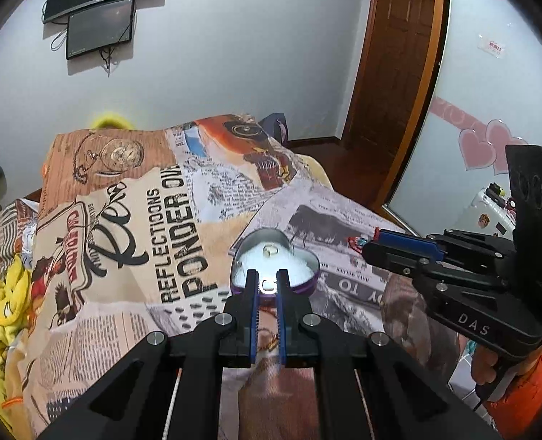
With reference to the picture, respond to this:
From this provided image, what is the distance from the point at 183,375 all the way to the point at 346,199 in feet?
1.368

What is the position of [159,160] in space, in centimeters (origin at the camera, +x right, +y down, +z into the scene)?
(-29.1, -15.7, 51.5)

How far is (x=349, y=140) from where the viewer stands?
2.045 m

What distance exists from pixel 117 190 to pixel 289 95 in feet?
5.236

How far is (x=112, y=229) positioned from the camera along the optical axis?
0.270 meters

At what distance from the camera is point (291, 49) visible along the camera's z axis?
1294mm

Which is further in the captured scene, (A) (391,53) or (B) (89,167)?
(A) (391,53)

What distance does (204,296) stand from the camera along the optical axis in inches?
9.26

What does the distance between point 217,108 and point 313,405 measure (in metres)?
1.569

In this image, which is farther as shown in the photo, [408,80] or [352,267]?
[408,80]

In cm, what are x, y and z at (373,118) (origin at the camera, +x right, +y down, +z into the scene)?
(93.3, -92.7, 171.8)

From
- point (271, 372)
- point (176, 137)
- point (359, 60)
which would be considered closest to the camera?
point (271, 372)

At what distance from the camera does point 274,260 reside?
0.259 meters

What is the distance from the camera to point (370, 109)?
170.8 centimetres

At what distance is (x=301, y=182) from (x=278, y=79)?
1.377m

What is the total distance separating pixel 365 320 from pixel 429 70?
119.4 centimetres

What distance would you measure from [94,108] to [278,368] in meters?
1.464

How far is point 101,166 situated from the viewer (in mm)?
416

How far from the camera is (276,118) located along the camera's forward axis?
142.2cm

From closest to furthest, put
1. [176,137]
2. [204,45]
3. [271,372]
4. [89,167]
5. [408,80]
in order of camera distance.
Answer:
[271,372], [89,167], [176,137], [204,45], [408,80]

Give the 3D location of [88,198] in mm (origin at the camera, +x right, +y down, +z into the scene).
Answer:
(-399, -49, 362)

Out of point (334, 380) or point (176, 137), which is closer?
point (334, 380)

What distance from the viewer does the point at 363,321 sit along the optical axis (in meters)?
0.215
